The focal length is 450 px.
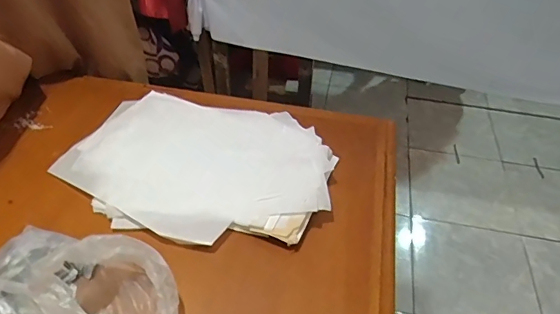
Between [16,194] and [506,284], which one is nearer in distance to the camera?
[16,194]

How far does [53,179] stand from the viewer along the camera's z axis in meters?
0.780

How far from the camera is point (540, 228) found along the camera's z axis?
70.49 inches

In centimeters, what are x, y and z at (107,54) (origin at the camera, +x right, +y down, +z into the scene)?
(-37.8, -22.6, 98.9)

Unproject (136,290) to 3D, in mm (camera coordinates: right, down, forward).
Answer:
(-193, 180, 624)

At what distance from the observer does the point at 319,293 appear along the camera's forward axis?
670mm

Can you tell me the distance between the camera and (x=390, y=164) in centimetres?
85.2

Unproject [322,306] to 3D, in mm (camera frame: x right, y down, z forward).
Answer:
(61, 216, 665)

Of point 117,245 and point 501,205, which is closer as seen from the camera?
point 117,245

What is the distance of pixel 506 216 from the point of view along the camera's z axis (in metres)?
1.797

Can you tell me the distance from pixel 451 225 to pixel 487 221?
0.161m

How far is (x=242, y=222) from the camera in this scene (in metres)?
0.714

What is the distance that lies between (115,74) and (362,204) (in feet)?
2.079

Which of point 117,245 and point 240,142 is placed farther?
point 240,142

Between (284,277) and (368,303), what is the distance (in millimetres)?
127

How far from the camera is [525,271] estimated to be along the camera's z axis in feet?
5.141

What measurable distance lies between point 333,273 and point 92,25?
2.252 feet

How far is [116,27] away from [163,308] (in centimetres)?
64.2

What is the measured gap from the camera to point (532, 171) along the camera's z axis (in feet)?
6.515

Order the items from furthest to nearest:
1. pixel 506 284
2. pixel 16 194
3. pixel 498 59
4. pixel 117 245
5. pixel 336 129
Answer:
1. pixel 506 284
2. pixel 498 59
3. pixel 336 129
4. pixel 16 194
5. pixel 117 245

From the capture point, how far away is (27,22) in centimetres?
87.2

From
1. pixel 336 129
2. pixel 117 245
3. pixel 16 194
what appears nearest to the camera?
pixel 117 245

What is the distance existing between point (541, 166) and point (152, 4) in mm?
1760
